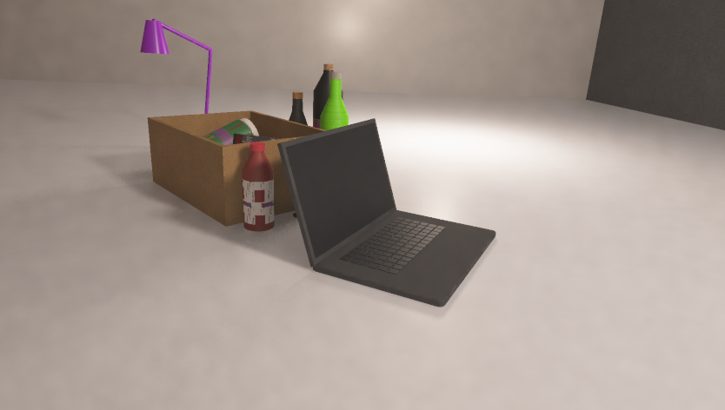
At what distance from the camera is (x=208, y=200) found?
42.68 inches

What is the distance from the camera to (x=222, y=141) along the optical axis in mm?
1191

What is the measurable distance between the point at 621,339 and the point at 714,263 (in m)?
0.43

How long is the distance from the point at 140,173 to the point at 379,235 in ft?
2.54

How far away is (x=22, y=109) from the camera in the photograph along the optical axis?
90.13 inches

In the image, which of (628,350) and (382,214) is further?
(382,214)

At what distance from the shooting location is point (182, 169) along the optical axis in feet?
3.81

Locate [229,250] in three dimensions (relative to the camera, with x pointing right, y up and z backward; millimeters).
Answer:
(-250, -85, -930)

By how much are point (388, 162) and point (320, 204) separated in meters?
0.79

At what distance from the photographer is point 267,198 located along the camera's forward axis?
3.319 feet

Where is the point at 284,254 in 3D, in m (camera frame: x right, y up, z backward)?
(-0.145, -0.093, -0.923)

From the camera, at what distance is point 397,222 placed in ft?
3.53

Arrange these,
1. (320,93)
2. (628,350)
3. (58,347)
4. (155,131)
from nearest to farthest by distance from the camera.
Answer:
(58,347) < (628,350) < (155,131) < (320,93)

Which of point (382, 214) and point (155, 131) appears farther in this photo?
point (155, 131)

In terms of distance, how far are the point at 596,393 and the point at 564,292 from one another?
0.26 metres

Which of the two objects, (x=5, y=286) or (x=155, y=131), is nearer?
(x=5, y=286)

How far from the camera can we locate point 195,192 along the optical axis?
1128mm

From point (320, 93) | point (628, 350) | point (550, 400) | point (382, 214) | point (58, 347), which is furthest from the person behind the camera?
point (320, 93)

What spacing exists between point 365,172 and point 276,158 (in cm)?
19.8

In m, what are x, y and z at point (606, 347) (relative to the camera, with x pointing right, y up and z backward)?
(0.337, -0.198, -0.686)

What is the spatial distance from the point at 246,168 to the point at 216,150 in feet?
0.26

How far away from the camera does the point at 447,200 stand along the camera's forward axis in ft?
4.23

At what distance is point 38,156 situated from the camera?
150.3 centimetres
